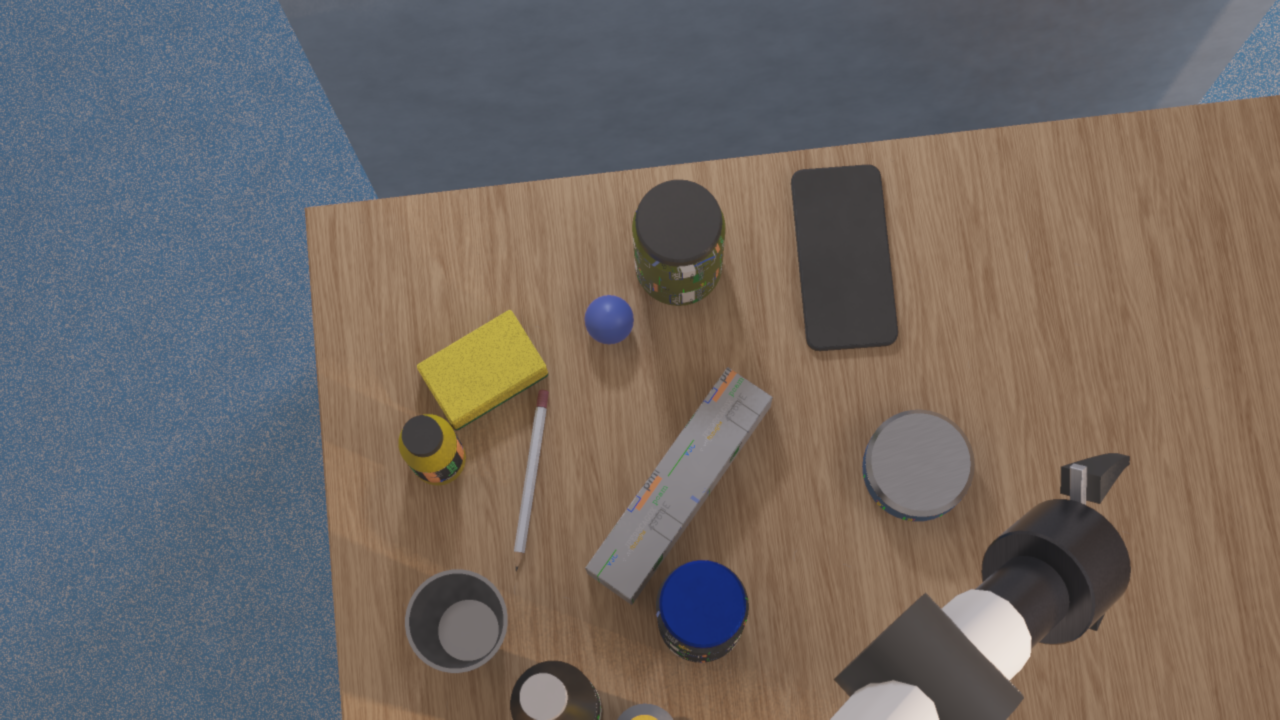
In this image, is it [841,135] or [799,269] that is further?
[841,135]

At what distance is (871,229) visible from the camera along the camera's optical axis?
1.460 m

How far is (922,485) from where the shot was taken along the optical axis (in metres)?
1.382

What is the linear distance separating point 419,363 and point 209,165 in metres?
1.146

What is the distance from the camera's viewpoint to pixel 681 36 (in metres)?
1.703

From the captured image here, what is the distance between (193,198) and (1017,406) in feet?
4.559

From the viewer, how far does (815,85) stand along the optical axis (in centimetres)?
186.2

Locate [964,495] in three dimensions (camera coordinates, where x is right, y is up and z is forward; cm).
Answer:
(25.3, -10.5, 138.4)

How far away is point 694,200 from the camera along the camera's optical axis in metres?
1.351

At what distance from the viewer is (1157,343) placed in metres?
1.441

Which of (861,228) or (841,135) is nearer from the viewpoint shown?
(861,228)

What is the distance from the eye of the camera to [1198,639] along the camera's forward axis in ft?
4.541

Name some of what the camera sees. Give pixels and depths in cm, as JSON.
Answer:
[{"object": "cup", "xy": [456, 621], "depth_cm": 139.5}]

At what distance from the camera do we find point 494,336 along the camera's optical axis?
4.671 feet

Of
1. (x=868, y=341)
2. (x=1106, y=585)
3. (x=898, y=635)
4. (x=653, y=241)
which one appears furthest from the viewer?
(x=868, y=341)

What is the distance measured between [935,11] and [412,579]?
755 millimetres

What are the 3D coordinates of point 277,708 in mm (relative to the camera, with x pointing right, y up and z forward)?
(-464, -446, 2277)

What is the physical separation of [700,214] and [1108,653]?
0.466 metres
